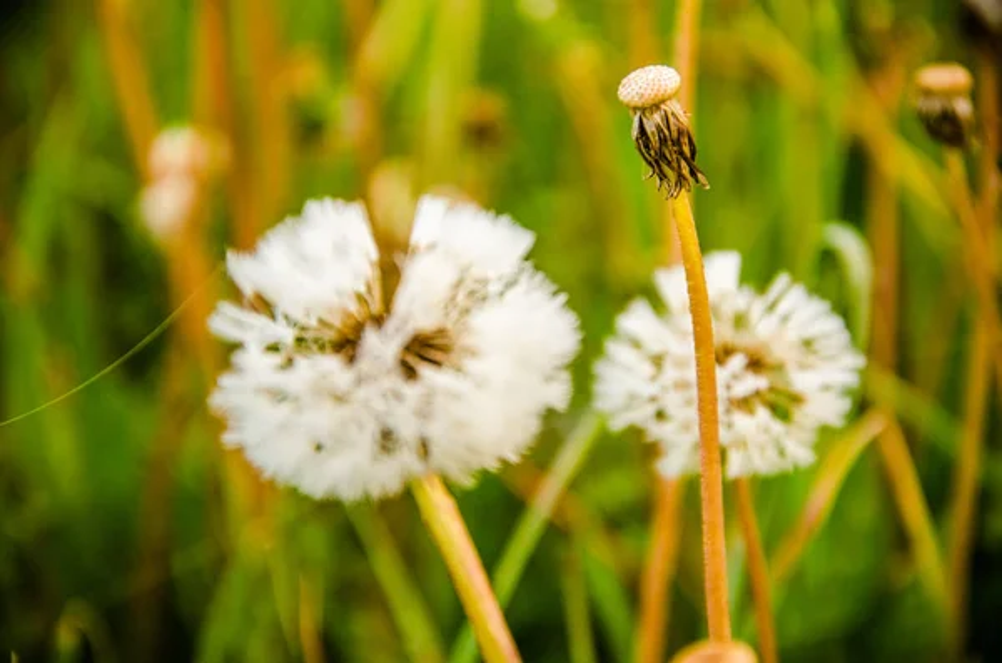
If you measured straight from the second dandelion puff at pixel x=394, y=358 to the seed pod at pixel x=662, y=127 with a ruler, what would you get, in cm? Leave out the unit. 4.9
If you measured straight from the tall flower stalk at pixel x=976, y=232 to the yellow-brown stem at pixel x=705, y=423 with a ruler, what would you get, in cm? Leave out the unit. 11.7
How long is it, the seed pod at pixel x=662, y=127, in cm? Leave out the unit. 1.5
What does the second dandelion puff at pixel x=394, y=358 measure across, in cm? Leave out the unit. 4.8
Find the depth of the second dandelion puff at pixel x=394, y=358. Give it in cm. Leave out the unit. 22.5
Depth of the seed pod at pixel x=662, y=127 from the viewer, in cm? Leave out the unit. 20.2
